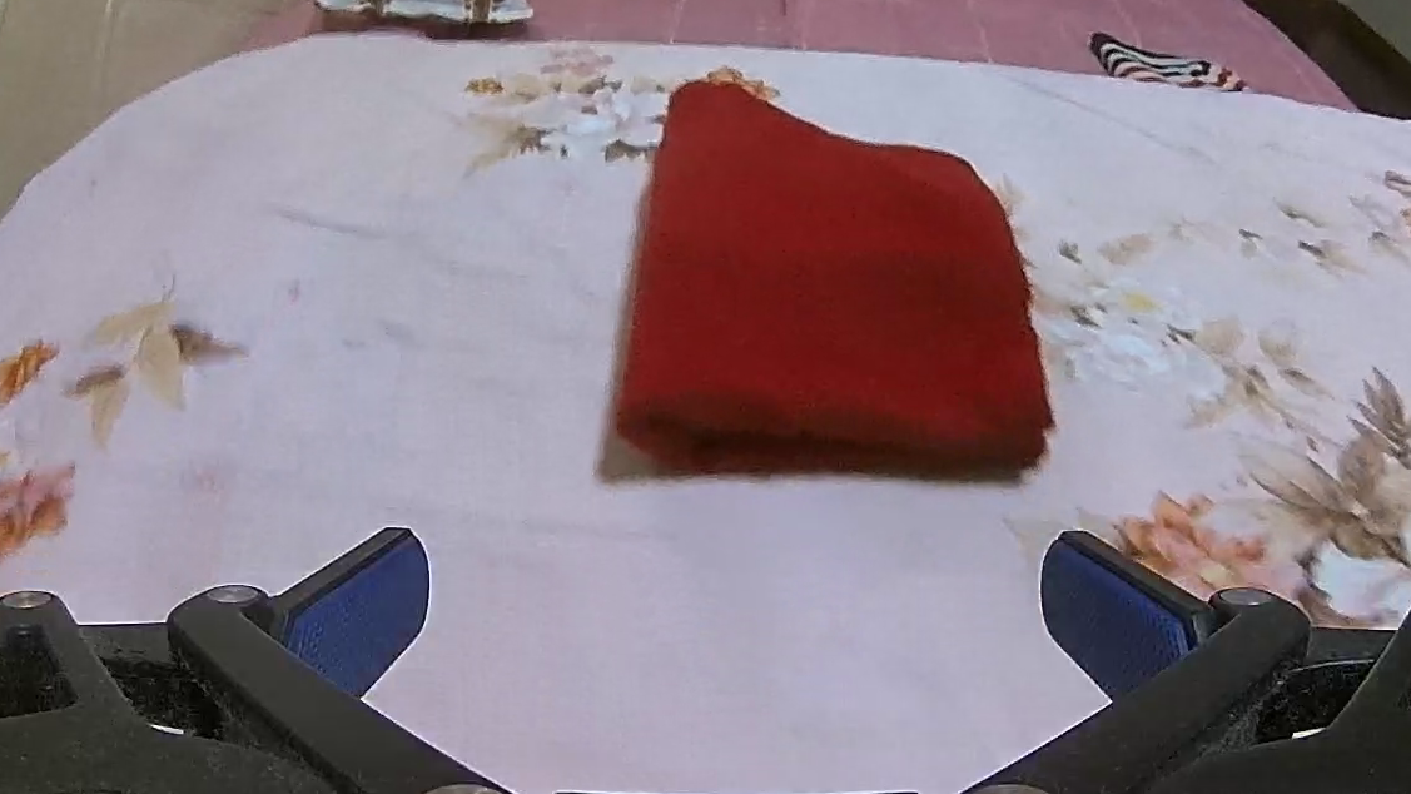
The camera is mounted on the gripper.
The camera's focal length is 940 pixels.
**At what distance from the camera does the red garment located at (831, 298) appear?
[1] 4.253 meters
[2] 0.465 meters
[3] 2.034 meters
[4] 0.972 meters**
2

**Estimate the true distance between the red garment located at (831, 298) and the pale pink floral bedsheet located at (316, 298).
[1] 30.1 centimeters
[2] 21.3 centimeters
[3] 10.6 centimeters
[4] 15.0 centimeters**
1

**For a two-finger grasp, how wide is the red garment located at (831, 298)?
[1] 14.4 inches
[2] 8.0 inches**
2

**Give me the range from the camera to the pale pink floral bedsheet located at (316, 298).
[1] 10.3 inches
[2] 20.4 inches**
2

